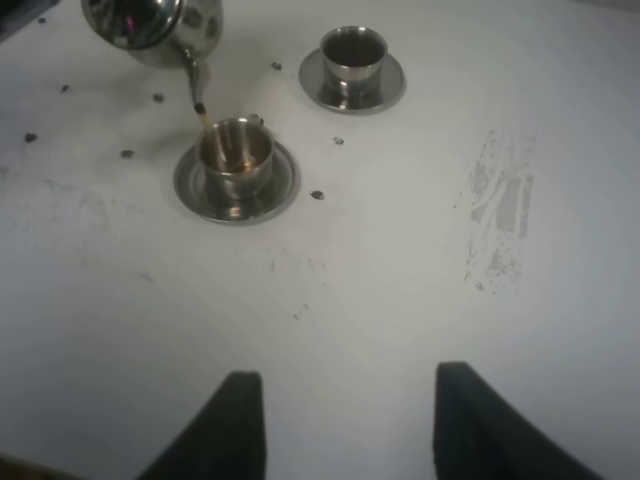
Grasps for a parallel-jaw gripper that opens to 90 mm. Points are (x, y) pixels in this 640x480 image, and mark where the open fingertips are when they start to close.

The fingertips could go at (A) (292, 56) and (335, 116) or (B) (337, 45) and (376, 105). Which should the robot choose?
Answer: B

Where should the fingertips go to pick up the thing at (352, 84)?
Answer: [[308, 71], [395, 77]]

